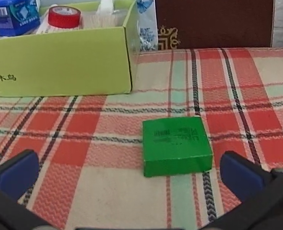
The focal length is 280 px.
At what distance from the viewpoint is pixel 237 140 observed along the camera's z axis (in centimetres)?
27.6

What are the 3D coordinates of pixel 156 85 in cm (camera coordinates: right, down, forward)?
(2.0, -3.9, 37.4)

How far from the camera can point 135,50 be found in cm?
39.8

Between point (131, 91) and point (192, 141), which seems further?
point (131, 91)

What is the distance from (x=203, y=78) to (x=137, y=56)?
104mm

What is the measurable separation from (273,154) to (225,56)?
0.21 m

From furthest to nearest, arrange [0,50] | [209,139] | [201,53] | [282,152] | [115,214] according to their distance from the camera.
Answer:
[201,53] → [0,50] → [209,139] → [282,152] → [115,214]

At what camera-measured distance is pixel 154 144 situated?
25.6 cm

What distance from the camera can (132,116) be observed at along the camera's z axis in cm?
32.6

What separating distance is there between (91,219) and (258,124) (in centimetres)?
19.7

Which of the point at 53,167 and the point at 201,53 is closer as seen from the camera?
the point at 53,167

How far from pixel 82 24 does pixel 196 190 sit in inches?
10.76

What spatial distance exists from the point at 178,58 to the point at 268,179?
14.04 inches

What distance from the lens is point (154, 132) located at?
27.0cm

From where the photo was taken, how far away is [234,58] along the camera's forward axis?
0.41m

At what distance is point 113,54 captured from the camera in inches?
12.86

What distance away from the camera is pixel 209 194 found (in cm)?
22.7

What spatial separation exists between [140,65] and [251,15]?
213 mm

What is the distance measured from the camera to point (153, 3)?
0.45 m

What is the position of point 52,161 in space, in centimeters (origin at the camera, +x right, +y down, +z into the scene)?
(-8.6, 4.7, 26.7)

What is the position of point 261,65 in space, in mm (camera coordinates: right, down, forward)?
(178, -69, 389)

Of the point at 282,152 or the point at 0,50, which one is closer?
the point at 282,152

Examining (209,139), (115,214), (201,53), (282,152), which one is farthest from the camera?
(201,53)
